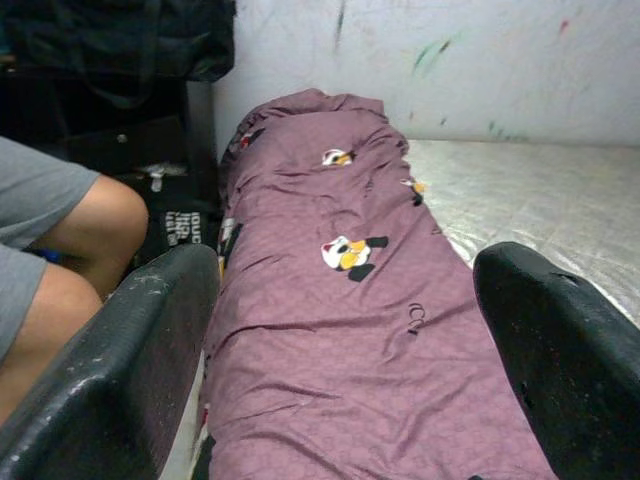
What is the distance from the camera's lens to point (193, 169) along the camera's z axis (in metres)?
1.046

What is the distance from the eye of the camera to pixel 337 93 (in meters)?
1.325

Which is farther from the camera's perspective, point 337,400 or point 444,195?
point 444,195

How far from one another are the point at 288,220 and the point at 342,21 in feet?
2.396

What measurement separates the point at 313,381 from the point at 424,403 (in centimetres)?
14.0

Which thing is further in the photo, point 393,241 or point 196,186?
point 196,186

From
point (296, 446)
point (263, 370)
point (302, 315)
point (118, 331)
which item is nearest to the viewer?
point (118, 331)

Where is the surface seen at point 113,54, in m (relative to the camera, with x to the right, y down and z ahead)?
(-0.430, -0.378, 0.835)

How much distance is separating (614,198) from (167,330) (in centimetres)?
133.2

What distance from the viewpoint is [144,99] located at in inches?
34.86

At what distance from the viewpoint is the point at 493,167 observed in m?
1.243

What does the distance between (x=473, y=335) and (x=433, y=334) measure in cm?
6.2

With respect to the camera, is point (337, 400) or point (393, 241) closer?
point (337, 400)

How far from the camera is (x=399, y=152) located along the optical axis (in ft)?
3.898

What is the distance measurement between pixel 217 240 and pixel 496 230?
2.286 feet

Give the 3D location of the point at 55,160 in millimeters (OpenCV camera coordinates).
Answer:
(-410, -120, 624)

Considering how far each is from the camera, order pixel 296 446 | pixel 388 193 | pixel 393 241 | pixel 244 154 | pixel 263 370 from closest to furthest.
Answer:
1. pixel 296 446
2. pixel 263 370
3. pixel 393 241
4. pixel 388 193
5. pixel 244 154

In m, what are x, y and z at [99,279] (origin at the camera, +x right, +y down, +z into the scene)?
(-0.383, 0.070, 0.696)

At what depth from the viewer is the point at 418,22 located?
124.7 centimetres

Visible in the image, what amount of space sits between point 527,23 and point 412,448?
4.442 ft

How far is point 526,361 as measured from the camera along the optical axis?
0.078 metres

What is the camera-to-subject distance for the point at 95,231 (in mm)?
635

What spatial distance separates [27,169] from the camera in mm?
580
